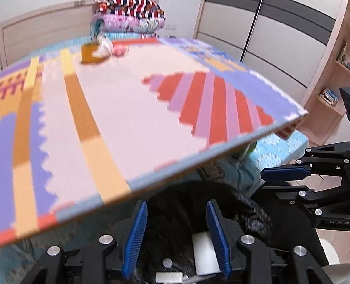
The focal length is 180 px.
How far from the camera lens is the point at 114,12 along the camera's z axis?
1210mm

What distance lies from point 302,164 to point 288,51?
1.76 m

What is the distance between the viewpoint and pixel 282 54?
1.40m

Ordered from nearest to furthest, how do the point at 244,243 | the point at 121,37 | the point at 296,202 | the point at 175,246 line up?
the point at 244,243, the point at 296,202, the point at 175,246, the point at 121,37

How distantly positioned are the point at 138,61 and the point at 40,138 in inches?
10.51

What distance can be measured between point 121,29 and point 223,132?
159.3 cm

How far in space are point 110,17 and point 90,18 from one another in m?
0.47

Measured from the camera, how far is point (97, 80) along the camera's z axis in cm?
28.0

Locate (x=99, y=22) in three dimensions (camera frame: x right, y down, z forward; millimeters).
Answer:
(-710, -1160, 1336)

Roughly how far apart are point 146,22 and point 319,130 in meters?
2.12

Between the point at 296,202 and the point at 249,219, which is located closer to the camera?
the point at 296,202

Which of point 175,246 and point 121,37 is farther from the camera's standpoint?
point 121,37

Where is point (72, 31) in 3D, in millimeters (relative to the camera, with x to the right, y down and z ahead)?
(-1067, -1197, 1407)

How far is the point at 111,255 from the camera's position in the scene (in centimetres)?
6.4

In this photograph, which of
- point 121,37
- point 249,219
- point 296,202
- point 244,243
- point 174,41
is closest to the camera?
point 244,243

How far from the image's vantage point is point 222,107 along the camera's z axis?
11.03 inches

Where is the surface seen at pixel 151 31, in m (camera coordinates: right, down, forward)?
(-0.226, -1.099, 1.527)

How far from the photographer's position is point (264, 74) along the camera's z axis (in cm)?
164.8

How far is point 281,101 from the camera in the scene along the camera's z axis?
0.37 meters

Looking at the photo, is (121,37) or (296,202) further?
(121,37)

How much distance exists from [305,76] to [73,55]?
5.782ft

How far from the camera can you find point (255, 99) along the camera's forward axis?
33.5 cm

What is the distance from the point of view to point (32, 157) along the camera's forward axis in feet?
0.49
